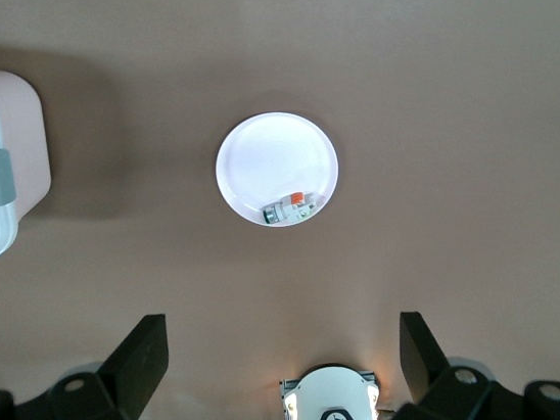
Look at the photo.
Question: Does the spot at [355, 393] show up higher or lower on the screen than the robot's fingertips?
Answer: lower

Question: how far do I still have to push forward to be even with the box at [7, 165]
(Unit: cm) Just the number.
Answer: 29

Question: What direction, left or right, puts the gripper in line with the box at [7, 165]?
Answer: left

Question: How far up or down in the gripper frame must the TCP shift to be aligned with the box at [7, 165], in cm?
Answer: up 4

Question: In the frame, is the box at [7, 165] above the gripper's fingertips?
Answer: yes

